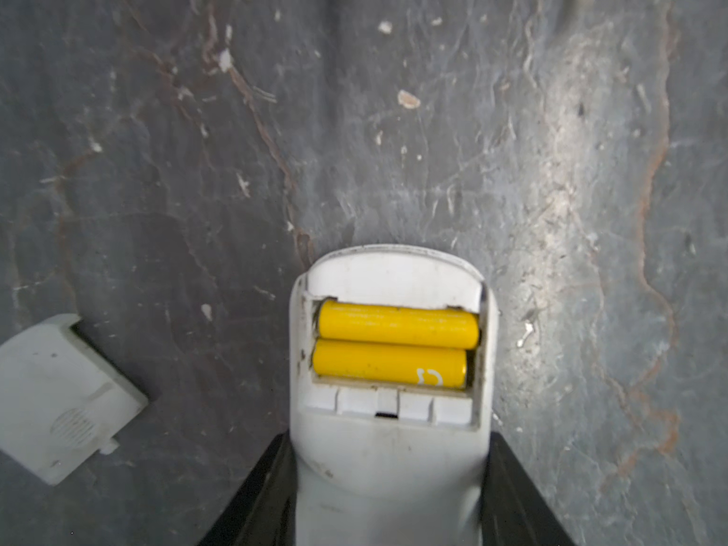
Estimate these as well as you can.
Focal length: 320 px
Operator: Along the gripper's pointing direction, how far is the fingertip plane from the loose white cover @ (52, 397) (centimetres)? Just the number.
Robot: 1.6
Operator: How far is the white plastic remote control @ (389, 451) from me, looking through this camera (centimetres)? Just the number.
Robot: 8.1
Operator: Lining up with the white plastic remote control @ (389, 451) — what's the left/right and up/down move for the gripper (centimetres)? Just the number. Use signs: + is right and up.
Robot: [0.1, 1.3]
